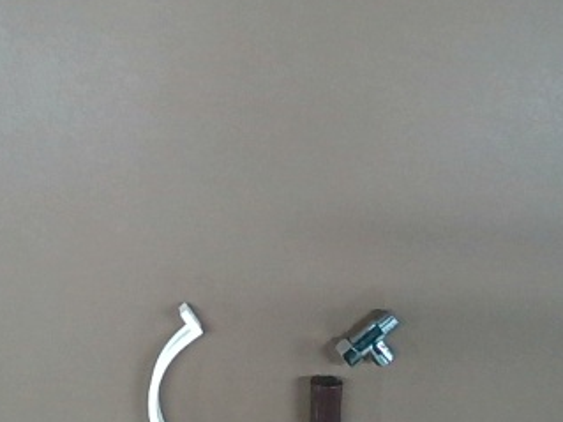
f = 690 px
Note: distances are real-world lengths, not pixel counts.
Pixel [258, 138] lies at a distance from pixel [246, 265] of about 4.5 inches.
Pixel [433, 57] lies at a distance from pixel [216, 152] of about 8.2 inches.
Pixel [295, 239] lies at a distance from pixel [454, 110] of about 7.2 inches.
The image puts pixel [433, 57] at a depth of 24.3 inches.
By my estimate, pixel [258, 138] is 23.9 inches from the camera.
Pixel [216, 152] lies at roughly 23.8 inches from the camera.
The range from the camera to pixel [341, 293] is 24.8 inches.
